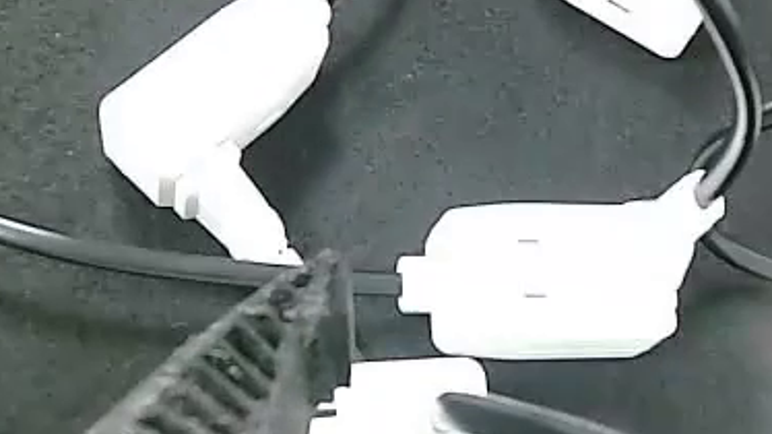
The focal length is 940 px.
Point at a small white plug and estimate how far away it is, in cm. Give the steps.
Location: (515, 282)
Opposite edges: (399, 304), (690, 260)
Apparent size = √((690 - 399)² + (304 - 260)²) = 294 px
Physical size ≈ 5.9 cm
Distance = focal length · physical size / apparent size = 940 · 5.9 / 294 = 18.9 cm
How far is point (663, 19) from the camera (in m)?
0.238
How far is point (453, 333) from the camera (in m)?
0.191
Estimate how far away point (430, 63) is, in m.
0.234
